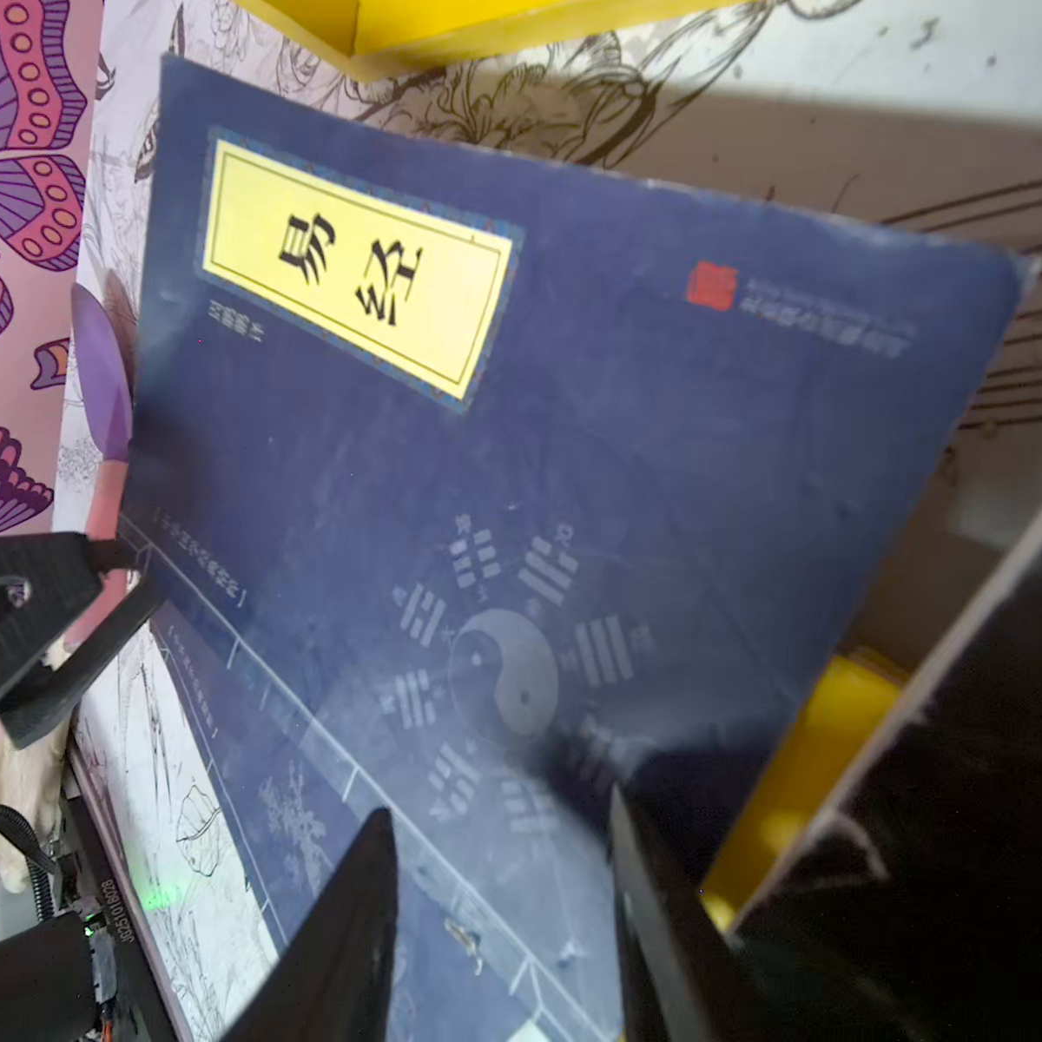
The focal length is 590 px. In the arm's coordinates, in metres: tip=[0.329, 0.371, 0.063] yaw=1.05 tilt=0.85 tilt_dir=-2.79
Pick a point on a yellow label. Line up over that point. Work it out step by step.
Yellow label: pixel (392, 276)
Spot straight below the gripper: (546, 812)
Gap right in the image ≈ -0.036 m
Gap up in the image ≈ 0.098 m
Image right, in the arm's axes = (cos(yaw), sin(yaw)) = (cos(1.05), sin(1.05)) = (0.498, 0.867)
Image up, in the arm's axes = (-sin(yaw), cos(yaw)) = (-0.867, 0.498)
Move = gap right * image right + gap up * image up = -0.036 * (0.498, 0.867) + 0.098 * (-0.867, 0.498) = (-0.103, 0.018) m
Goal = tip + move = (0.329, 0.371) + (-0.103, 0.018) = (0.226, 0.389) m
Length of the move = sqrt((-0.103)^2 + 0.018^2) = 0.105 m
Already lined up (within 0.02 m)? 0.105 >= 0.02, so no
